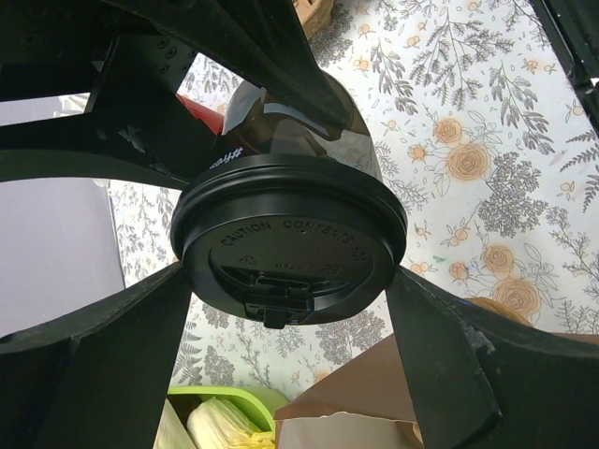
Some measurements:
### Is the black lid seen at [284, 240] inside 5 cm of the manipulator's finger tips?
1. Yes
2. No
1

